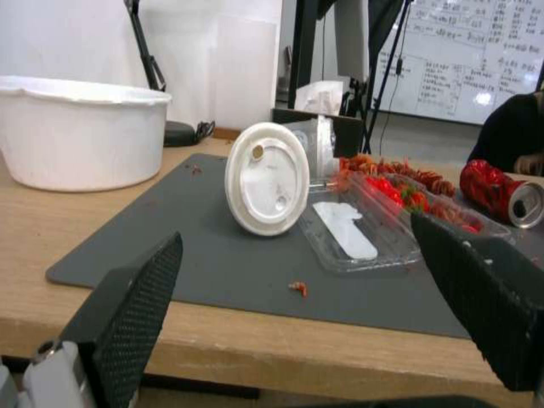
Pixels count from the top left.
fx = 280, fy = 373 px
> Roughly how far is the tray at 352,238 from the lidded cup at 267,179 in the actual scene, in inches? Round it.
4
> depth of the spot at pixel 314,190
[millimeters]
416
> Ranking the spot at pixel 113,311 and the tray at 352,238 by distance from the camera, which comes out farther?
tray at 352,238
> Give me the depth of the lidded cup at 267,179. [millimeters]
280
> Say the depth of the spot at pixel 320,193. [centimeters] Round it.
41
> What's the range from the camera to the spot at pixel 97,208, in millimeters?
320
